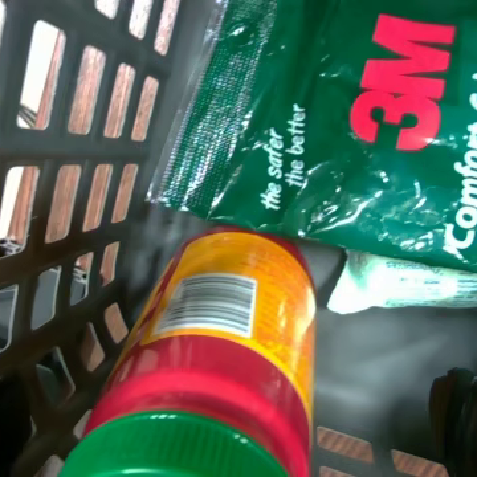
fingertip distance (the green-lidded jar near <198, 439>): 2.6 cm
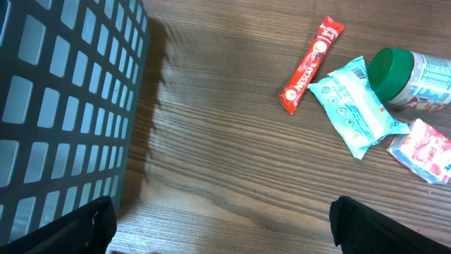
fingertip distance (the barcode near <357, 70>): 29.2 cm
